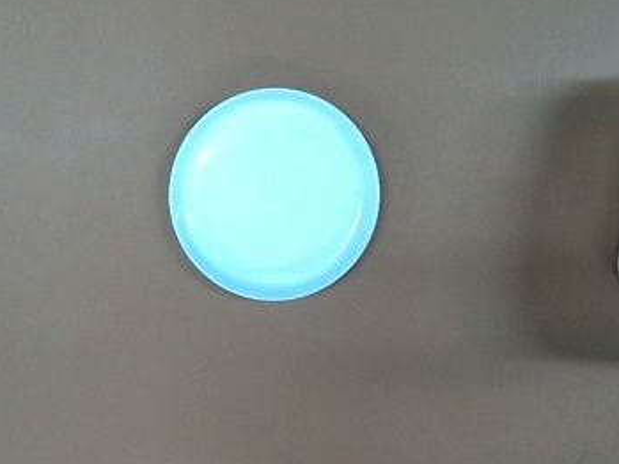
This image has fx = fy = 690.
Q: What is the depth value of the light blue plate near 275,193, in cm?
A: 61.9 centimeters
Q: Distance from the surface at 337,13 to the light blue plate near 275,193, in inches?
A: 6.4 inches
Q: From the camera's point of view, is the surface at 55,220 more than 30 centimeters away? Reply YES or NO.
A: YES
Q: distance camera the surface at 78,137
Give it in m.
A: 0.608 meters
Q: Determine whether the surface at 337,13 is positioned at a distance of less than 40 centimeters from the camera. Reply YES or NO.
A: NO
